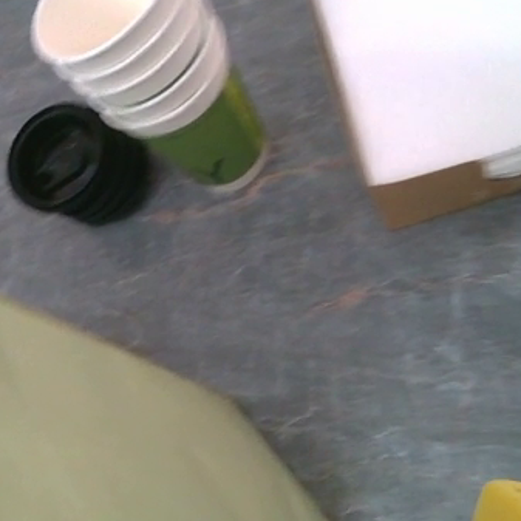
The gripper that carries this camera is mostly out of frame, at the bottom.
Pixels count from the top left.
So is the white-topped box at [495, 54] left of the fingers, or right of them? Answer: right
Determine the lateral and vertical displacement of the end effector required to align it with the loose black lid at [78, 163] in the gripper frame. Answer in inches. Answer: left: 3.5 inches; down: 2.0 inches
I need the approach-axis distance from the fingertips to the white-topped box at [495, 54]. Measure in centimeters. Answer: about 28.9 centimeters
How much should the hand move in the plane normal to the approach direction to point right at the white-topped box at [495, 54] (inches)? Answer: right: 6.7 inches; up: 1.6 inches
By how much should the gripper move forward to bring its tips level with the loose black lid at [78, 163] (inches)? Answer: about 15.6 inches
